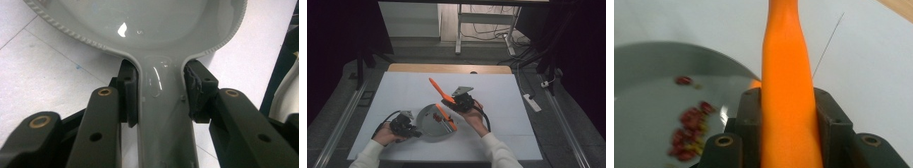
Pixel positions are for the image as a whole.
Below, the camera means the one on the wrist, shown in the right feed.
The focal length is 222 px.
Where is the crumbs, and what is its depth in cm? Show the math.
Position in the image: (689, 134)
Edges: (681, 160), (699, 103)
Apparent size = sqrt((699 - 681)**2 + (160 - 103)**2) = 60 px
Physical size ~ 5.2 cm
Distance = focal length * physical size / apparent size = 222 * 5.2 / 60 = 19.2 cm
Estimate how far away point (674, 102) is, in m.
0.205
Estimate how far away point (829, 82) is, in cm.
22.9
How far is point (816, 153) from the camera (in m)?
0.080
